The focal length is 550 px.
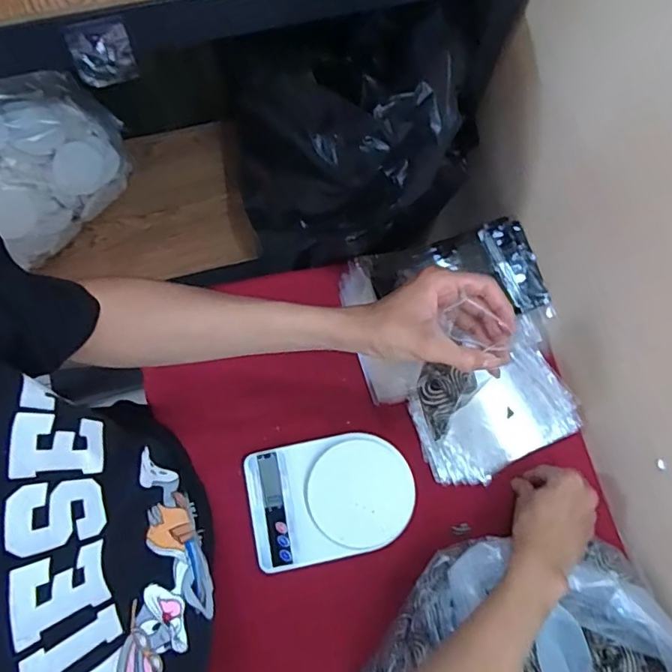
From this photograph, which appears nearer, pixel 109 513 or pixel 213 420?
pixel 109 513

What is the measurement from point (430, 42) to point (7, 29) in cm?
40.3

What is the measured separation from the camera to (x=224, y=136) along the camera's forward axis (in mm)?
1013

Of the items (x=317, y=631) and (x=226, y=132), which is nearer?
(x=317, y=631)

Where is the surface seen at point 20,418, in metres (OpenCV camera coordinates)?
(-0.171, 0.045, 0.295)

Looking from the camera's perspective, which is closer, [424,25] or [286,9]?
[286,9]

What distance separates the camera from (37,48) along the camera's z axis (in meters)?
0.474

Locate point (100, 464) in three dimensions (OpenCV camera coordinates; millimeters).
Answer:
(-157, 86, 365)

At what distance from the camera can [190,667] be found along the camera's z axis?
1.193 ft

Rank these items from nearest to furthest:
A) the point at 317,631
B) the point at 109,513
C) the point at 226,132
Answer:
the point at 109,513
the point at 317,631
the point at 226,132

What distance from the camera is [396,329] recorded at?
0.452 metres

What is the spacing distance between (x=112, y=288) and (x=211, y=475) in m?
0.280

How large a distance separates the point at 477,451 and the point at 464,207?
32.8 centimetres

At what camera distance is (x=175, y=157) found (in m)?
1.010

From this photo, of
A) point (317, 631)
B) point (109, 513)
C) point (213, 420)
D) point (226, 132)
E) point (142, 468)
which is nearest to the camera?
point (109, 513)

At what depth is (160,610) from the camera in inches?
14.81

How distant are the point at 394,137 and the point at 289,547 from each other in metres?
0.449

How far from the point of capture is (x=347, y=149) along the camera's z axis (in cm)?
57.9

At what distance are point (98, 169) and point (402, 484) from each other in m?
0.645

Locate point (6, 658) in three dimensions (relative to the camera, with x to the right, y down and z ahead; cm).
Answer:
(-14.6, 14.3, 24.2)

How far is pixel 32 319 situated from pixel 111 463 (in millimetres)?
112

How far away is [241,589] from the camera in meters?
0.587

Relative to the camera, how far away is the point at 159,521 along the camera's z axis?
1.381ft
